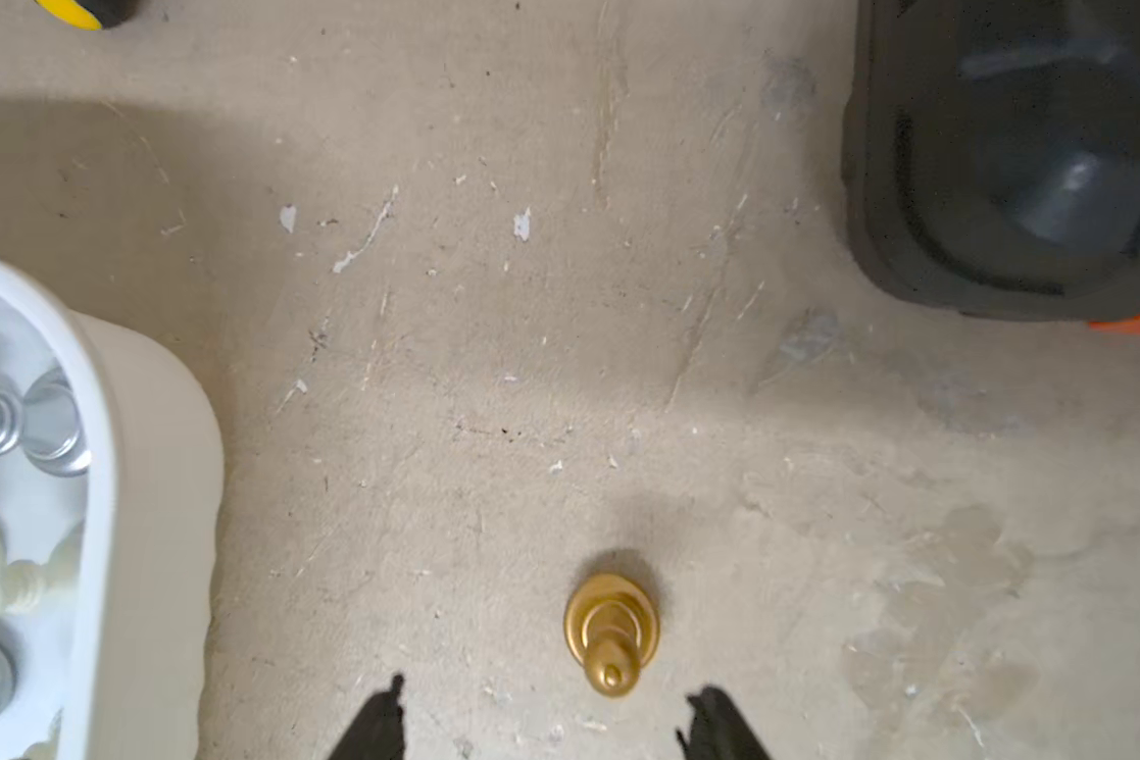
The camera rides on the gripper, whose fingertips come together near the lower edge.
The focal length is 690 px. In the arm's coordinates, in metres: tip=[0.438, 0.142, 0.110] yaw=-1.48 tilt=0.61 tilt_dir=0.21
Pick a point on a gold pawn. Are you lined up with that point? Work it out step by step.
Gold pawn: pixel (610, 610)
Going straight down, the gripper lands at: (572, 594)
Error right in the image: about 0.010 m
Error up in the image: about -0.003 m
Image right, in the arm's axes = (cos(yaw), sin(yaw)) = (cos(-1.48), sin(-1.48)) = (0.091, -0.996)
Image up, in the arm's axes = (-sin(yaw), cos(yaw)) = (0.996, 0.091)
Move = error right * image right + error up * image up = 0.010 * (0.091, -0.996) + (-0.003) * (0.996, 0.091) = (-0.002, -0.010) m
Target = tip + move = (0.438, 0.142) + (-0.002, -0.010) = (0.436, 0.132) m
Distance to move = sqrt((-0.002)^2 + (-0.010)^2) = 0.010 m
Lined up (within 0.02 m)? 0.010 < 0.02, so yes
